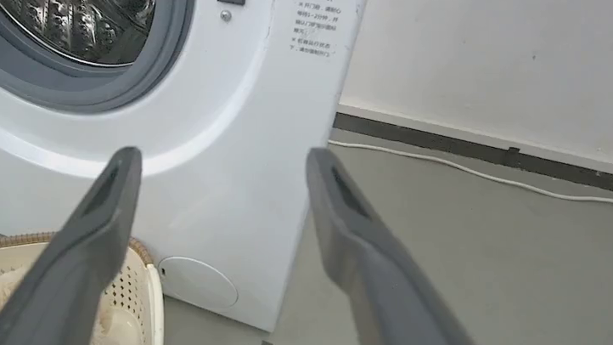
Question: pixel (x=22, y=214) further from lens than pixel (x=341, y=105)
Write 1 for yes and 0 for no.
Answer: 0

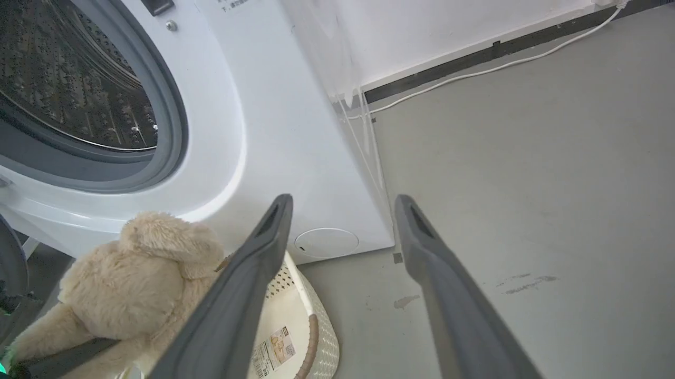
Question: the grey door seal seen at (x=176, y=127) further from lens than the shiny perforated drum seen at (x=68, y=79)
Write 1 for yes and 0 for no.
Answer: 0

